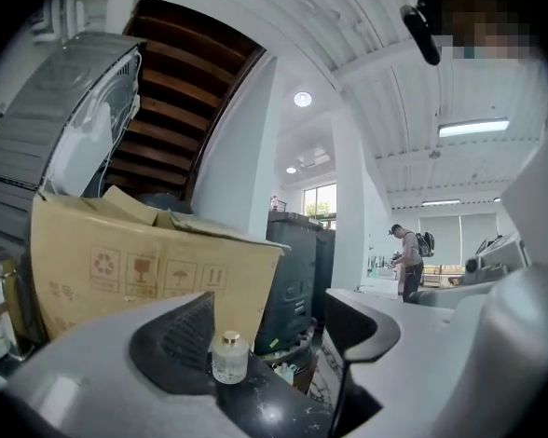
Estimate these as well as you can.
Prompt: The surface at column 154, row 181 to the surface at column 218, row 197, how far?
a: 539 millimetres
b: 760 millimetres
c: 1070 millimetres
d: 1508 millimetres
Response: d

Prompt: How far back from the lens is the surface at column 322, row 258?
a: 281 millimetres
b: 1345 millimetres
c: 615 millimetres
d: 2943 millimetres
Response: b

Prompt: Give me the range from the camera to the surface at column 185, row 174.
a: 606 millimetres
b: 859 millimetres
c: 1217 millimetres
d: 1725 millimetres
Response: d

Prompt: Based on this photo, what's the distance between the surface at column 145, row 280 and the surface at column 251, row 307?
a: 234 millimetres
b: 348 millimetres
Response: a

Prompt: From the camera, how far is the surface at column 154, row 181?
a: 754 millimetres
b: 353 millimetres
c: 1613 millimetres
Response: c

Prompt: How much distance separates the camera from the surface at column 145, row 280?
a: 163 millimetres
b: 35 millimetres
c: 76 millimetres
Response: a

